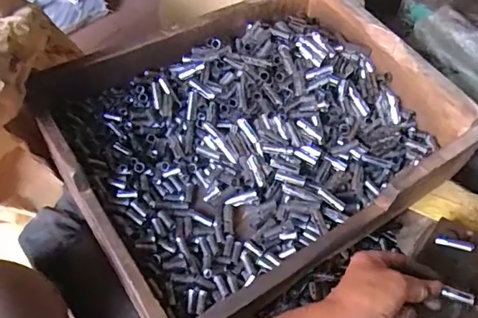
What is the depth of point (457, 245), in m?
0.528
